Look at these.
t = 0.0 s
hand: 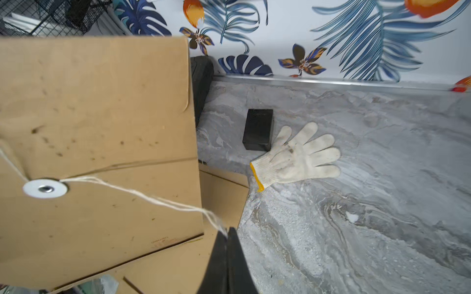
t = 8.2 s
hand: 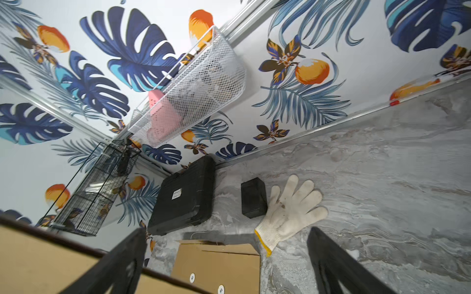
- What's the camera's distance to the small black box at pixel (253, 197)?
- 51.9 centimeters
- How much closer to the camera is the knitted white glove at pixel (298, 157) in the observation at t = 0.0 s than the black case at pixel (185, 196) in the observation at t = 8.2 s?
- 29.9 centimeters
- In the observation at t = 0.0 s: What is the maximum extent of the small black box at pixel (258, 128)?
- 10.9 centimeters
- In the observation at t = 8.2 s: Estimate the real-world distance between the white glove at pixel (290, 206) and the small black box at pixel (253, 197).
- 11.0 centimeters
